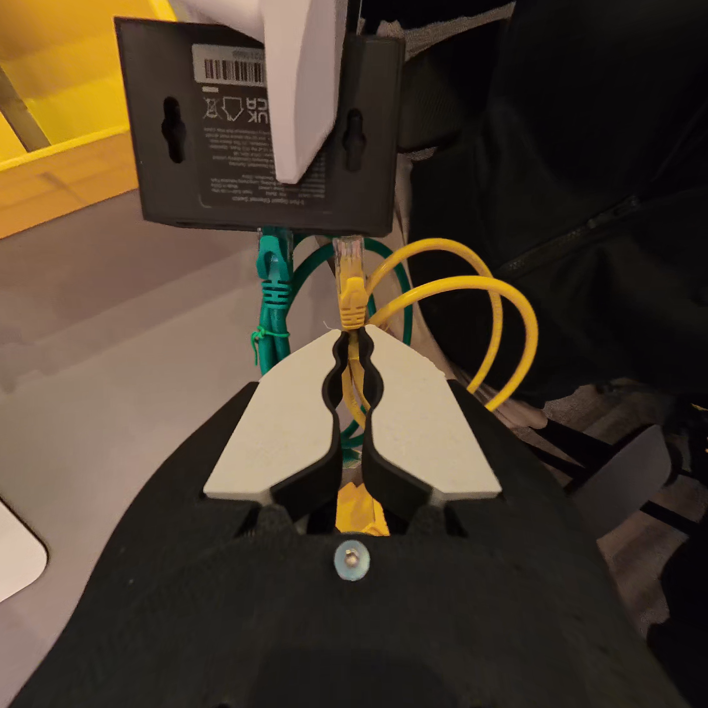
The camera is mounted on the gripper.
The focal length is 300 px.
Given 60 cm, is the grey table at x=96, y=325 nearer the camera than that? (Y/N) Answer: Y
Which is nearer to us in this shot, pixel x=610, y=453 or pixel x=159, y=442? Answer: Pixel x=159, y=442
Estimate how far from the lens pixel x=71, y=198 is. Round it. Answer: 27 cm
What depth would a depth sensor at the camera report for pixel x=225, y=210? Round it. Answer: 10 cm
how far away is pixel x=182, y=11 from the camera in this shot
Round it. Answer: 30 cm
